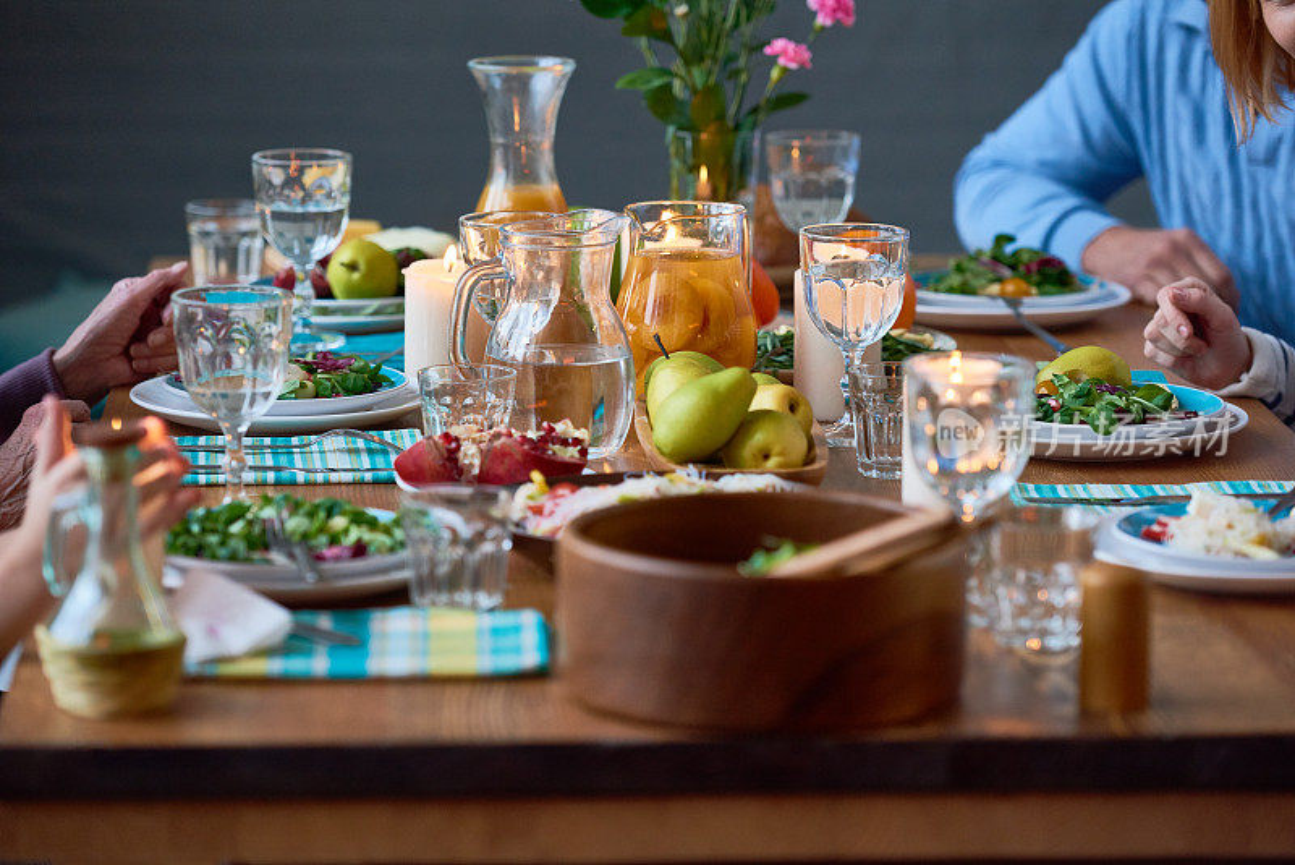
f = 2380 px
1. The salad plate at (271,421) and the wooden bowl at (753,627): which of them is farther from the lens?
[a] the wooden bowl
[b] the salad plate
[b] the salad plate
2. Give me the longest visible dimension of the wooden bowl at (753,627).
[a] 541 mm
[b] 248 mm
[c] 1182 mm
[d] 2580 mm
[b] 248 mm
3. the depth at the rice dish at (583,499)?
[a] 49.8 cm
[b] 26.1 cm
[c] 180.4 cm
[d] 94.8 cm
[c] 180.4 cm
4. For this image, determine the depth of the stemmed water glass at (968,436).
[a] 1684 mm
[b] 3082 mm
[a] 1684 mm
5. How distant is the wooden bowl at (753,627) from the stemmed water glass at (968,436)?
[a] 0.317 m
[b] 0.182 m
[a] 0.317 m
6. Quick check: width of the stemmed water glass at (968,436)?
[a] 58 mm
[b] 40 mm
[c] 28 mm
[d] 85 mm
[d] 85 mm
